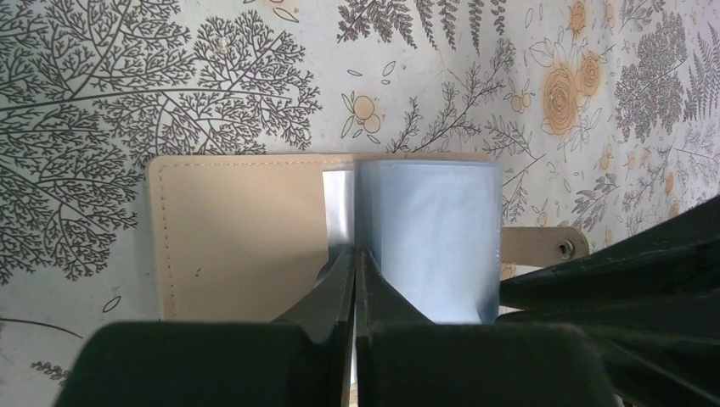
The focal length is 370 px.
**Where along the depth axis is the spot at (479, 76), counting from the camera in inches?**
7.4 in

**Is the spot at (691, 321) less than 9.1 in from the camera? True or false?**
true

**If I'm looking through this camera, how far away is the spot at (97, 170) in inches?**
4.1 in

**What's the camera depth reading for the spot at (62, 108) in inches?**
3.9 in

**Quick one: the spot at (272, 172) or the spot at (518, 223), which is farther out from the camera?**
the spot at (518, 223)

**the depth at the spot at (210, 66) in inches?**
4.6 in

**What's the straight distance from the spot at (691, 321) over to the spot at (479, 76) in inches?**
5.3 in

